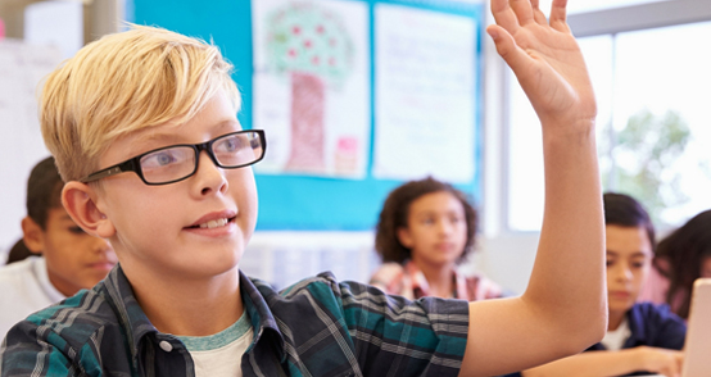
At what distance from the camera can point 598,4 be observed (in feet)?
20.1

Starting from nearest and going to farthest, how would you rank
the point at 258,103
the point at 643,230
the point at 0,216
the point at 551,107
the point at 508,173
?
the point at 551,107
the point at 643,230
the point at 0,216
the point at 258,103
the point at 508,173

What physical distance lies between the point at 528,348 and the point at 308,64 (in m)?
4.67

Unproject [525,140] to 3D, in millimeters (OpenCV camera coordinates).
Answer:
(1237, -350, 6518)

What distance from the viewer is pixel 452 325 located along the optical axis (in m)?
1.05

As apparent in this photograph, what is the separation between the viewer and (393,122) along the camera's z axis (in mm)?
5971

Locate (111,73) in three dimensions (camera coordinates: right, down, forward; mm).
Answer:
(-259, -122, 956)

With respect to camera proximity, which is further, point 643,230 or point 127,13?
point 127,13

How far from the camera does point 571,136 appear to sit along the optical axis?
98 cm

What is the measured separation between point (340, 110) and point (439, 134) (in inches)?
32.5

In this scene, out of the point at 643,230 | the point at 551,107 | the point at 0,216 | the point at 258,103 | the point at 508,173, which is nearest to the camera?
the point at 551,107

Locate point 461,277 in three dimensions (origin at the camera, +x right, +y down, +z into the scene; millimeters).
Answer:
(426, 359, 3594)

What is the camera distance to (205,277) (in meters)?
1.00

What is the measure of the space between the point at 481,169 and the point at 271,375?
5.53 metres

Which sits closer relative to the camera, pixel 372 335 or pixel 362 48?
pixel 372 335

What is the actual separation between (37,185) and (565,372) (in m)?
1.34

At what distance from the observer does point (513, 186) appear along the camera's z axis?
21.5ft

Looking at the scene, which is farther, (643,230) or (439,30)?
(439,30)

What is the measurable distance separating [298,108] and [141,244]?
182 inches

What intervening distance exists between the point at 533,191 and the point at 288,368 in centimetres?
564

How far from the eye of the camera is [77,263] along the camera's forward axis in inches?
81.2

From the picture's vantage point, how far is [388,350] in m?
1.06

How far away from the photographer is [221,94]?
1008mm
